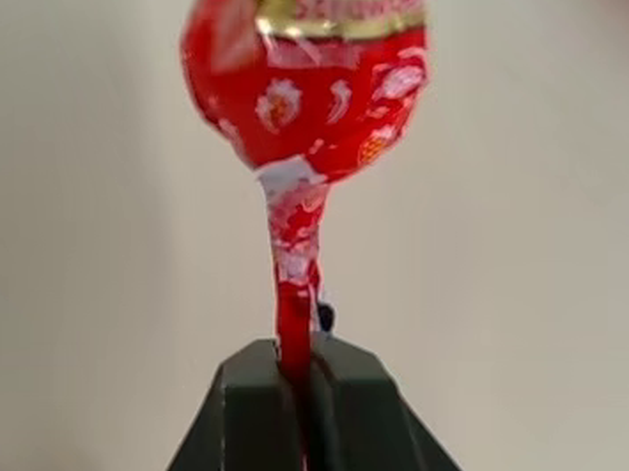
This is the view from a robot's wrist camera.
the red lollipop at <307, 36> depth: 8.4 cm
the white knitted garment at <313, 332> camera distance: not in this picture
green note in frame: 0
